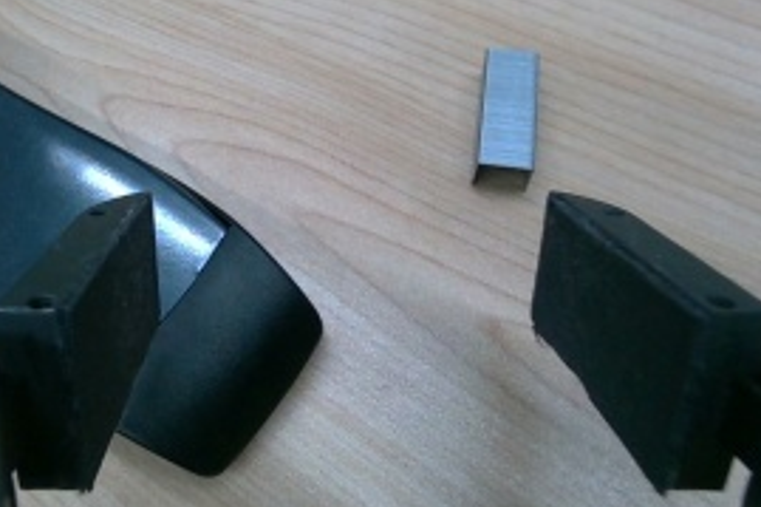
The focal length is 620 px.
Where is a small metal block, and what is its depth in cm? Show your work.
Position in the image: (510, 66)
Edges: (482, 115), (536, 120)
Size in the image = √((536 − 482)² + (120 − 115)²) = 54 px
Actual size ≈ 1.2 cm
Distance from the camera = focal length × actual size ÷ size in the image = 620 × 1.2 ÷ 54 = 13.8 cm
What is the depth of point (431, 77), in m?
0.163
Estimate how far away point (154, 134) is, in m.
0.165
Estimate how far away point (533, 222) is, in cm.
14.0
